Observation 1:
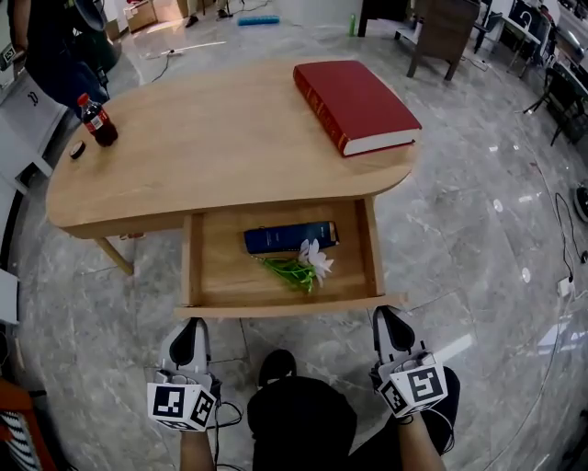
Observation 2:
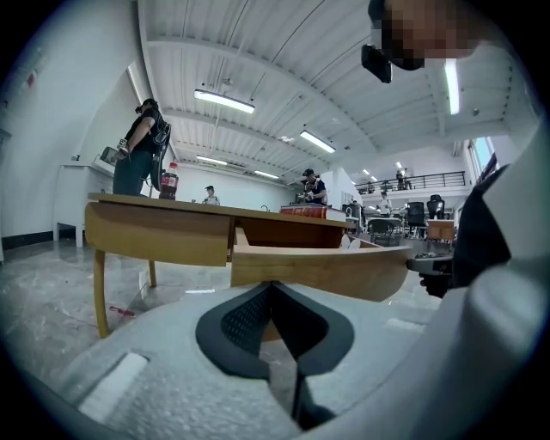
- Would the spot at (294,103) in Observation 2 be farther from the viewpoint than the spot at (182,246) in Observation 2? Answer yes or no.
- yes
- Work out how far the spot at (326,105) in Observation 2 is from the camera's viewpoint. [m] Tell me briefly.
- Around 1.95 m.
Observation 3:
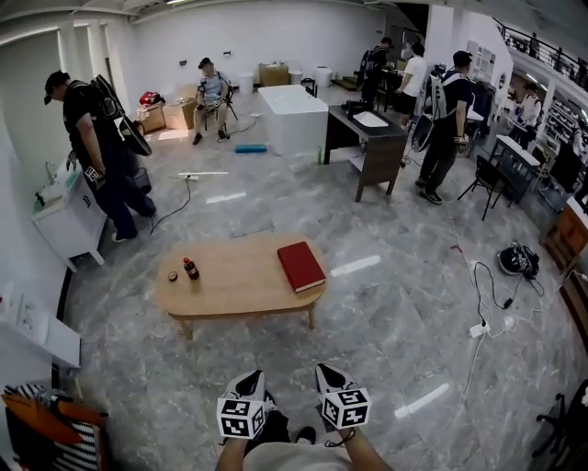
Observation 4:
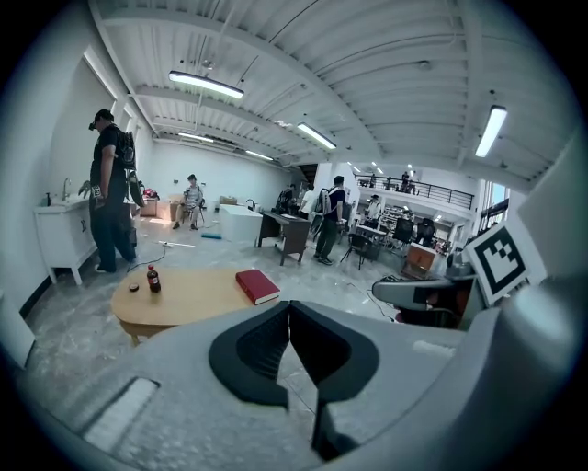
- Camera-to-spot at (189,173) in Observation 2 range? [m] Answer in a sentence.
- The camera is 4.74 m from the spot at (189,173) in Observation 2.
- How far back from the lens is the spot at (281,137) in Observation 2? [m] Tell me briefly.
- Close to 3.54 m.
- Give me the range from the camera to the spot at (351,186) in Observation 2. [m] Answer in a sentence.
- The camera is 5.55 m from the spot at (351,186) in Observation 2.
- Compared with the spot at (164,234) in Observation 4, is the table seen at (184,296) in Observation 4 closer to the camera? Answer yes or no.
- yes
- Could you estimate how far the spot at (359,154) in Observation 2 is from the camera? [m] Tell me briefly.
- Estimated at 3.51 m.
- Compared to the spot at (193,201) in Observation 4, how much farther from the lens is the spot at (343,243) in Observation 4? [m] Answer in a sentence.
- I'd say 1.44 m.
